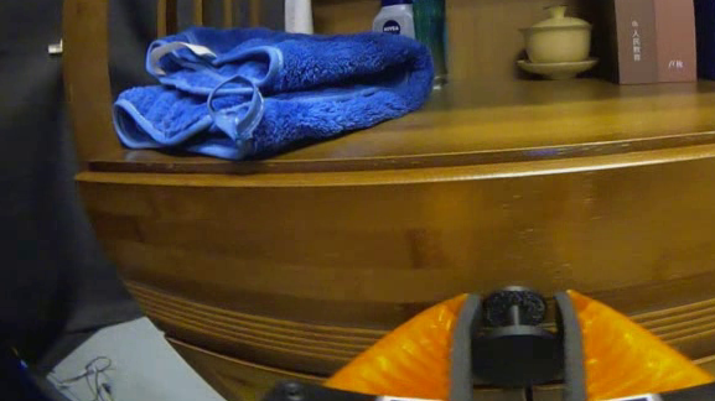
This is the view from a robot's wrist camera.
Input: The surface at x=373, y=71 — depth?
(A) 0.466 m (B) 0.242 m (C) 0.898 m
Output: B
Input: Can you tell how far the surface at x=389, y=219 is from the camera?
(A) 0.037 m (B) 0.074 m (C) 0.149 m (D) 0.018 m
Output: C
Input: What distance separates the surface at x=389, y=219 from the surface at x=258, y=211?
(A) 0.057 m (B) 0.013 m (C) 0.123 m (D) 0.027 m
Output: A
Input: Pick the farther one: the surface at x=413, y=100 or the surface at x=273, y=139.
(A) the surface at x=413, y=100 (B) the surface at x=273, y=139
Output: A
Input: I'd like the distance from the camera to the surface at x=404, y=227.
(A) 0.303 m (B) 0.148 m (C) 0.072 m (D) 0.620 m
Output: B
